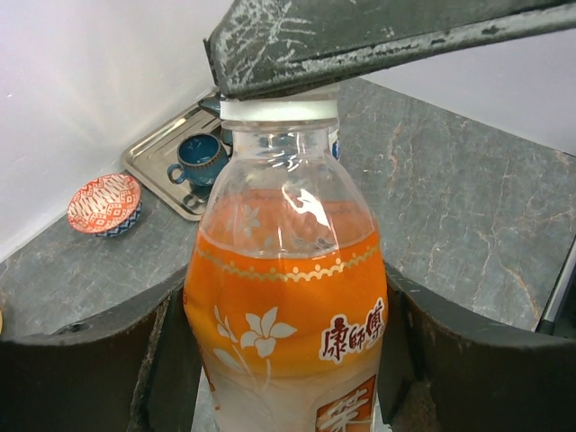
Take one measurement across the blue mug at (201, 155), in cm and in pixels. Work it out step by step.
True size ≈ 9.1 cm
Edge pixels: (185, 180), (214, 137)
Apparent size = √((214 - 185)² + (180 - 137)²) = 52 px
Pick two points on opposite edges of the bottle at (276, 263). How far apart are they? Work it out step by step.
True size ≈ 5.2 cm
Edge pixels: (190, 263), (382, 263)
Apparent size = 382 - 190 = 192 px
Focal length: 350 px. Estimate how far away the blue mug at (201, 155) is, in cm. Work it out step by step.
Depth = focal length × true size / apparent size = 350 × 9.1 / 52 = 61.2 cm
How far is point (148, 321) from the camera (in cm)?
8.1
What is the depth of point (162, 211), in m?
0.607
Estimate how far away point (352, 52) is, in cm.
7.1
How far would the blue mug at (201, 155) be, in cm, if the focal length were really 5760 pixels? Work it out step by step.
Depth = focal length × true size / apparent size = 5760 × 9.1 / 52 = 1008.0 cm
